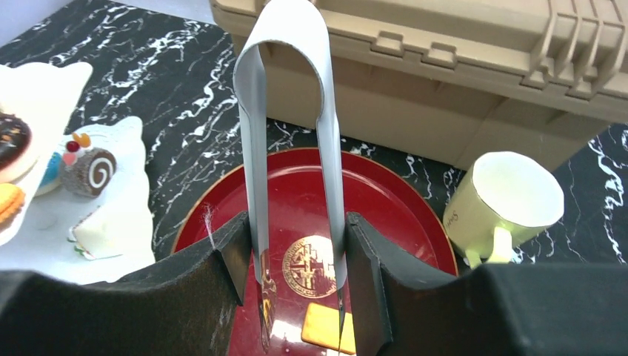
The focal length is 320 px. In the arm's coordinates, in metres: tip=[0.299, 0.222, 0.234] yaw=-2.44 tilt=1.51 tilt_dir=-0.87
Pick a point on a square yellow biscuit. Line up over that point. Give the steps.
Square yellow biscuit: at (319, 331)
Where the gripper would land: (297, 219)
Error right in the picture ≈ 0.015 m
Error up in the picture ≈ -0.007 m
Picture right, in the arm's axes = (cos(yaw), sin(yaw)) = (cos(-2.44), sin(-2.44)) = (-0.764, -0.645)
Picture up, in the arm's axes = (-sin(yaw), cos(yaw)) = (0.645, -0.764)
Move = error right * picture right + error up * picture up = 0.015 * (-0.764, -0.645) + (-0.007) * (0.645, -0.764) = (-0.016, -0.004) m
Goal = tip + move = (0.299, 0.222) + (-0.016, -0.004) = (0.283, 0.218) m
Distance to move = sqrt((-0.016)^2 + (-0.004)^2) = 0.016 m
Lined up already (within 0.02 m)? 0.016 < 0.02, so yes
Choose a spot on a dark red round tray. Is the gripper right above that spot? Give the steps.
Dark red round tray: at (380, 196)
Where the gripper would land: (297, 219)
Error right in the picture ≈ 0.096 m
Error up in the picture ≈ 0.154 m
Picture right, in the arm's axes = (cos(yaw), sin(yaw)) = (cos(-2.44), sin(-2.44)) = (-0.764, -0.645)
Picture up, in the arm's axes = (-sin(yaw), cos(yaw)) = (0.645, -0.764)
Move = error right * picture right + error up * picture up = 0.096 * (-0.764, -0.645) + 0.154 * (0.645, -0.764) = (0.026, -0.180) m
Goal = tip + move = (0.299, 0.222) + (0.026, -0.180) = (0.325, 0.042) m
Distance to move = sqrt(0.026^2 + (-0.180)^2) = 0.182 m
Lined up (within 0.02 m)? 0.182 >= 0.02, so no
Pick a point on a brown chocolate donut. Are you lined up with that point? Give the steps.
Brown chocolate donut: at (16, 133)
Where the gripper would land: (297, 219)
Error right in the picture ≈ -0.224 m
Error up in the picture ≈ 0.105 m
Picture right, in the arm's axes = (cos(yaw), sin(yaw)) = (cos(-2.44), sin(-2.44)) = (-0.764, -0.645)
Picture up, in the arm's axes = (-sin(yaw), cos(yaw)) = (0.645, -0.764)
Move = error right * picture right + error up * picture up = -0.224 * (-0.764, -0.645) + 0.105 * (0.645, -0.764) = (0.239, 0.064) m
Goal = tip + move = (0.299, 0.222) + (0.239, 0.064) = (0.538, 0.286) m
Distance to move = sqrt(0.239^2 + 0.064^2) = 0.247 m
Lined up (within 0.02 m)? 0.247 >= 0.02, so no
